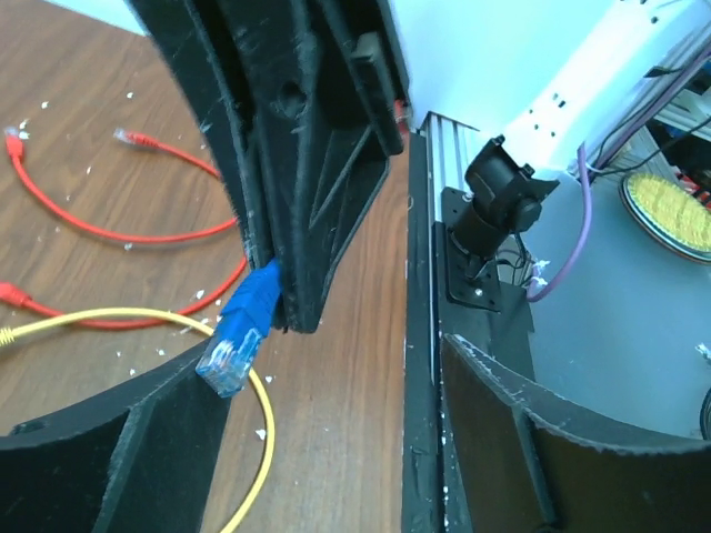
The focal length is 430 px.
**Which side edge of the image does the blue plug at pixel (226,363) fail to be nearer to than the red plug at pixel (13,294), right or left?
[A] left
[B] right**
A

**If the image is split into two equal columns numbered 0 and 1 from the right, which holds the red plug at pixel (13,294), column 0 or column 1?
[A] column 0
[B] column 1**
B

